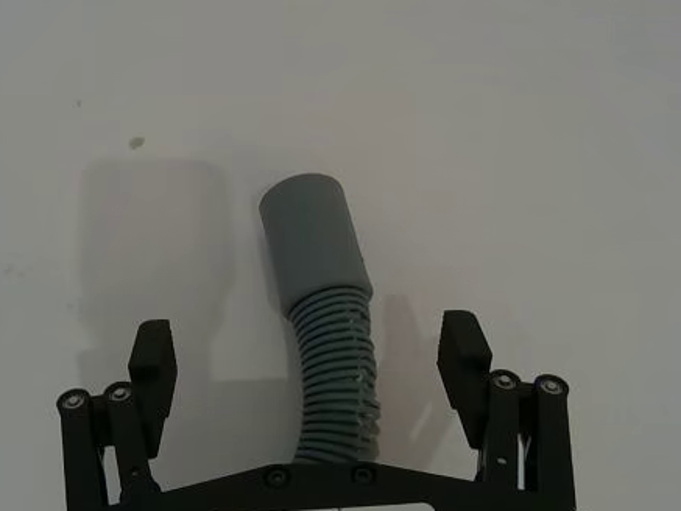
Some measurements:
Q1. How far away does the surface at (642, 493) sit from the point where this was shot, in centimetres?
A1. 18.6 cm

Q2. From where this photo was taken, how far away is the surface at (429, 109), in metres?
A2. 0.234 m

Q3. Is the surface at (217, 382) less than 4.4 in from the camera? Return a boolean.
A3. false

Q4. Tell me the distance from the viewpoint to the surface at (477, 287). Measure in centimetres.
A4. 20.6 cm

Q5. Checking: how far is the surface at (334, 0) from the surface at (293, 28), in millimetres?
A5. 23 mm

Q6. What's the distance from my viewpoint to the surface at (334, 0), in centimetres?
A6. 25.1 cm

